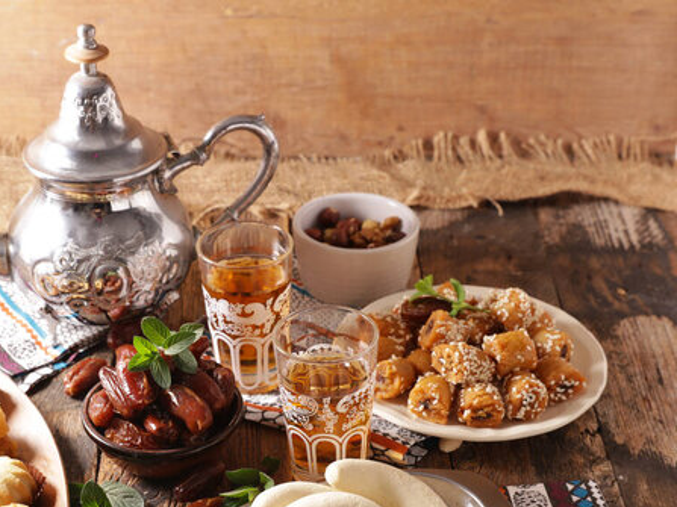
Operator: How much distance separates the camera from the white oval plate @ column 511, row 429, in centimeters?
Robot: Maybe 100.2 cm.
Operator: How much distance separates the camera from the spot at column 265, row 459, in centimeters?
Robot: Maybe 101.4 cm.
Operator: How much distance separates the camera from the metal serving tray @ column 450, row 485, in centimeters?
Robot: Maybe 92.4 cm.
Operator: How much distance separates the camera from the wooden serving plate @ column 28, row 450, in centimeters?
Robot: Maybe 102.6 cm.
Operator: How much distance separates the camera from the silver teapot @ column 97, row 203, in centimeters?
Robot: Maybe 110.2 cm.
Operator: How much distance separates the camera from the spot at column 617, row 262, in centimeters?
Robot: Maybe 127.2 cm.
